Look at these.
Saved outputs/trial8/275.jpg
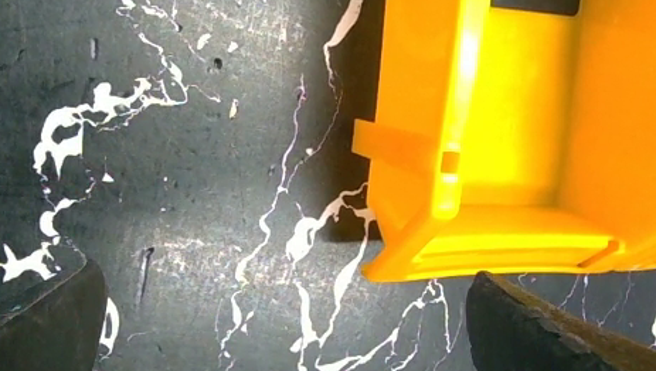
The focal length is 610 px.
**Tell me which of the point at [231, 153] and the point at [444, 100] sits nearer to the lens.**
the point at [444, 100]

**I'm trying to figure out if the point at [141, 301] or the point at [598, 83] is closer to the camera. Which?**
the point at [141, 301]

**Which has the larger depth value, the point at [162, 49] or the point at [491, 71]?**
the point at [491, 71]

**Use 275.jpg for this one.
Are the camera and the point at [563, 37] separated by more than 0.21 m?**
yes

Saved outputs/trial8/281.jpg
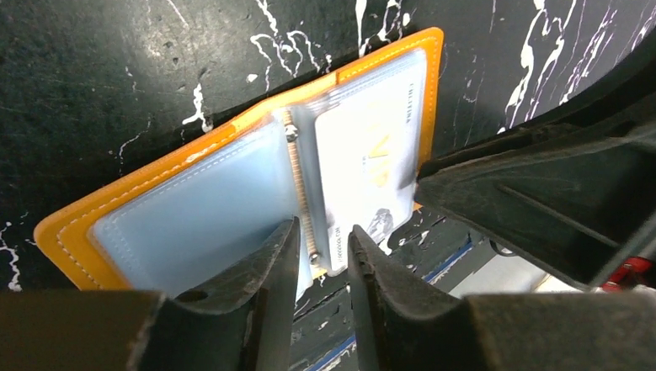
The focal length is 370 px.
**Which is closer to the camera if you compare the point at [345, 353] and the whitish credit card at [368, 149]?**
the whitish credit card at [368, 149]

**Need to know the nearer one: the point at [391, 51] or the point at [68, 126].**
the point at [68, 126]

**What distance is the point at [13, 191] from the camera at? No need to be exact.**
about 0.09 m

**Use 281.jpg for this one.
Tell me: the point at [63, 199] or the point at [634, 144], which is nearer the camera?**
the point at [63, 199]

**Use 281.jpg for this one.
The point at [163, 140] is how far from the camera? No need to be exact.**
about 0.11 m

